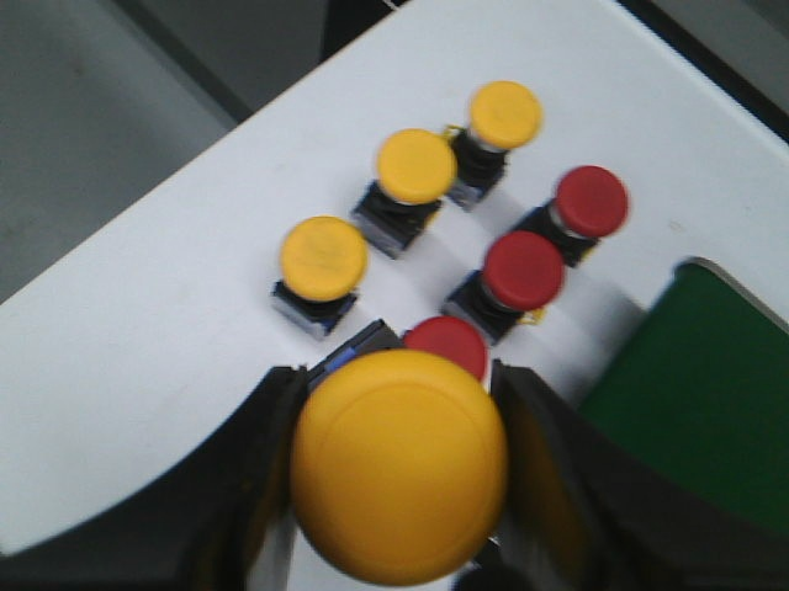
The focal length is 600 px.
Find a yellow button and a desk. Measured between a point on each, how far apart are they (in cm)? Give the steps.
Yellow button: at (397, 467), depth ≈ 10.1 cm
Desk: at (148, 309), depth ≈ 30.7 cm
Gap in the image plane ≈ 12.6 cm
Depth gap = 30.7 - 10.1 = 20.6 cm
Straight-line distance = sqrt(gap in the image plane^2 + depth gap^2) = sqrt(12.6^2 + 20.6^2) = 24.1 cm
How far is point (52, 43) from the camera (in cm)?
117.0
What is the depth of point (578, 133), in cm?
39.2
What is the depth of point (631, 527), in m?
0.067
